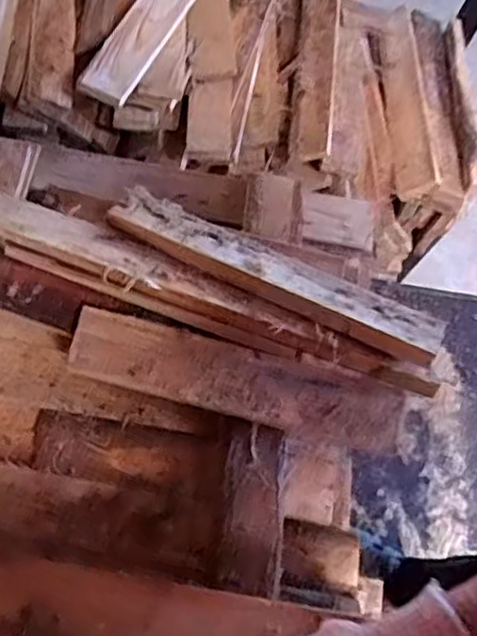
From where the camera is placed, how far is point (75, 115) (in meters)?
0.947

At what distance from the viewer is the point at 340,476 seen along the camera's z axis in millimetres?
675

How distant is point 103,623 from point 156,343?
243mm

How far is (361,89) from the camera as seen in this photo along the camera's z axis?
1181 millimetres

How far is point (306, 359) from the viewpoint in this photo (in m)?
0.621

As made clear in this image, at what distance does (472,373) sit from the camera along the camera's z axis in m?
1.227

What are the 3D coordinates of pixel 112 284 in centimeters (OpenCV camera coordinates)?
(-12.1, -3.2, 60.3)

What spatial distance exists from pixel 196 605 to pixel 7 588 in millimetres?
157

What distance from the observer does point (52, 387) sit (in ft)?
2.110

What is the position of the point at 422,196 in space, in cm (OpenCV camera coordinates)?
(29.0, -19.4, 107.1)

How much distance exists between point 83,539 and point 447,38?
3.910 ft

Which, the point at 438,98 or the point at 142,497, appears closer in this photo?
the point at 142,497

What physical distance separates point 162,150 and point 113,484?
0.582 metres

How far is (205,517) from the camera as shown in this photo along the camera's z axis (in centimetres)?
61.6

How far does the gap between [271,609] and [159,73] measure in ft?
2.306

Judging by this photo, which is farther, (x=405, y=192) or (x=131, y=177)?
(x=405, y=192)

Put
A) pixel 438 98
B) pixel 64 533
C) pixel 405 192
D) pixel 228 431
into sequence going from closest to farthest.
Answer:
pixel 64 533
pixel 228 431
pixel 405 192
pixel 438 98

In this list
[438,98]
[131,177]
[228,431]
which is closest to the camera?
[228,431]

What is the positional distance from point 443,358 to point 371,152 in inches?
15.49

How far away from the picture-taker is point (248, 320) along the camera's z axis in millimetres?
599

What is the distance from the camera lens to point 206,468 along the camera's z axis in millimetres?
637

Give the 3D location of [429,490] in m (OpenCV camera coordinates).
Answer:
(0.315, 0.289, 1.130)
